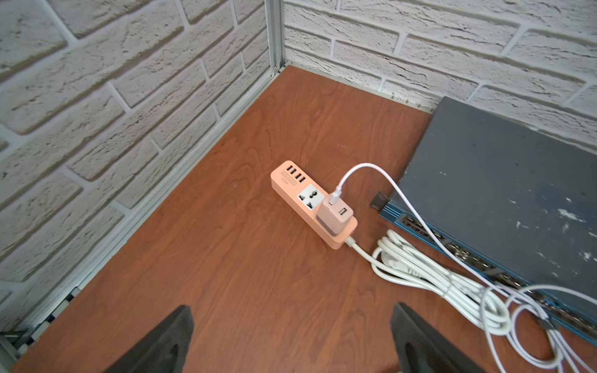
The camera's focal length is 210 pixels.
1. I'm aiming for the dark grey box at (503, 200): left or right from here?
right
2. find the forward offset of the dark grey box at (503, 200) from the fingertips along the tool axis
8.5in
3. tool tip to the strip at (308, 199), distance please
9.5in
